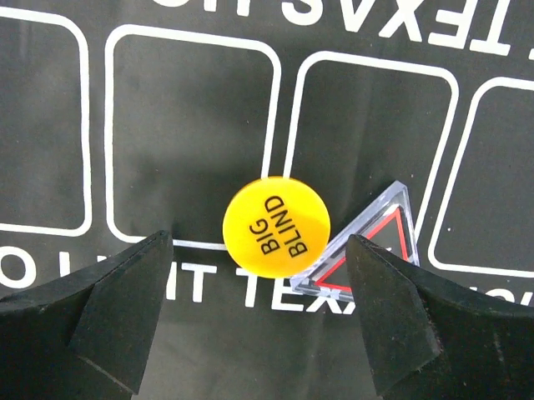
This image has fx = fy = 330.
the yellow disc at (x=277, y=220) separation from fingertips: 1.2 cm
